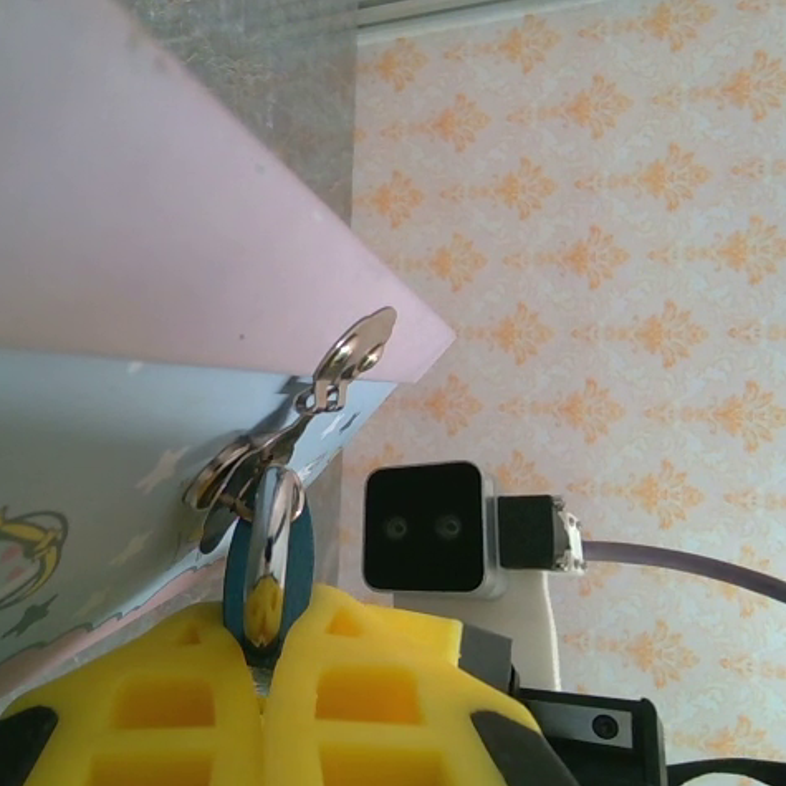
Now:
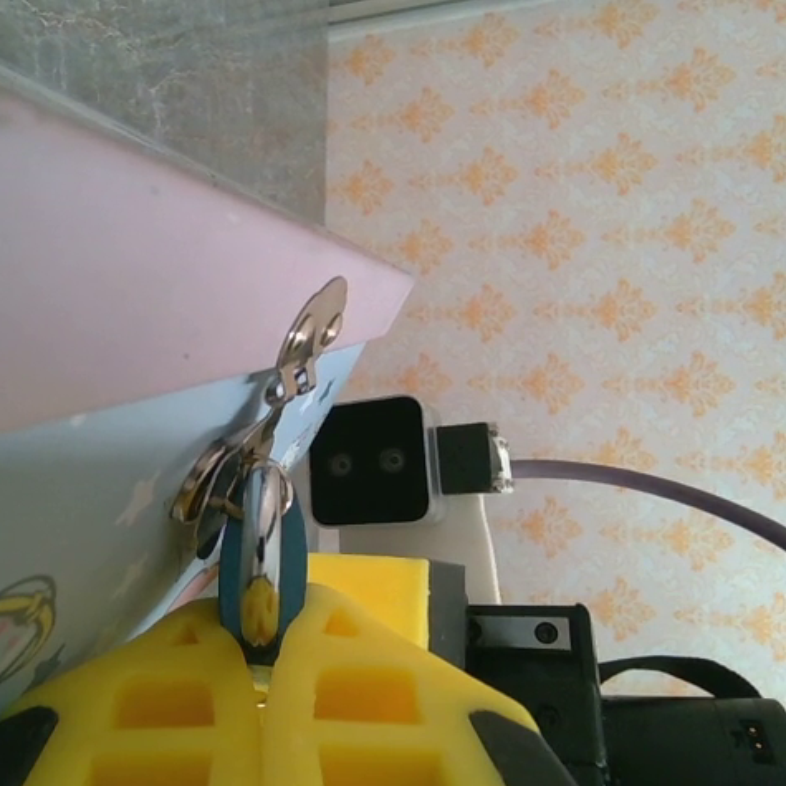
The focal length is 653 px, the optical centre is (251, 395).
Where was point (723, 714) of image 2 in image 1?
out of view
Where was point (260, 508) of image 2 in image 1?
moved
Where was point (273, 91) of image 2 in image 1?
[297, 103]
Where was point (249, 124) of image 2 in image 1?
[269, 140]
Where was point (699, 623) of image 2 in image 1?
[748, 673]
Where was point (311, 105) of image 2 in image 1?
[338, 114]
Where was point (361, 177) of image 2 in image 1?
[390, 188]
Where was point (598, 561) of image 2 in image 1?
[636, 602]
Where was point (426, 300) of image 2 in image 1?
[456, 319]
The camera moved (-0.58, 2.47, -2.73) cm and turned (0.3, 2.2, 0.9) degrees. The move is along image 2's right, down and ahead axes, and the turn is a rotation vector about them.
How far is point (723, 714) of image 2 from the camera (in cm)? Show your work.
Same point in image 1: out of view, so can't triangulate
Depth by eye ≈ 19.8 cm
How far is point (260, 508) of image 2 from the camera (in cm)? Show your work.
Same point in image 1: it moved, so can't triangulate
Depth by eye ≈ 8.4 cm
